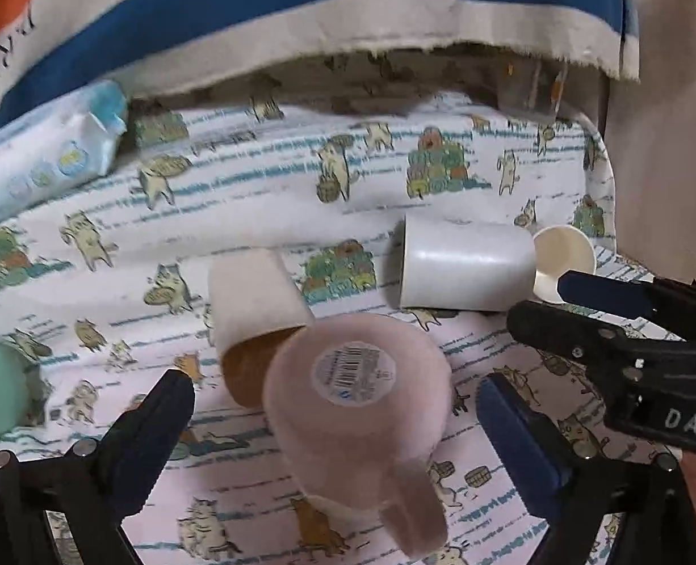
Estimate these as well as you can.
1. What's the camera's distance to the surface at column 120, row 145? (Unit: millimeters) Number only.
254
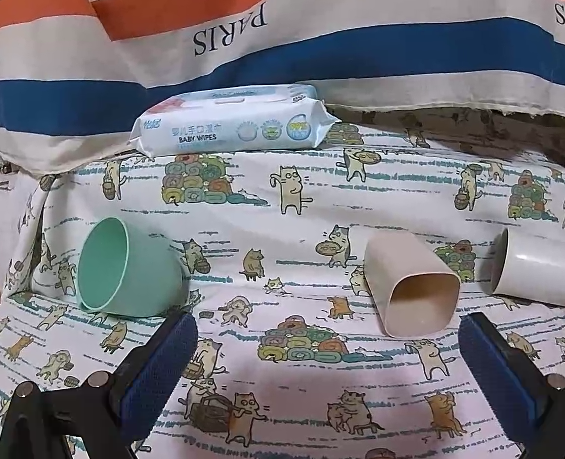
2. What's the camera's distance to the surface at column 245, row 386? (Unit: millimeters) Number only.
212
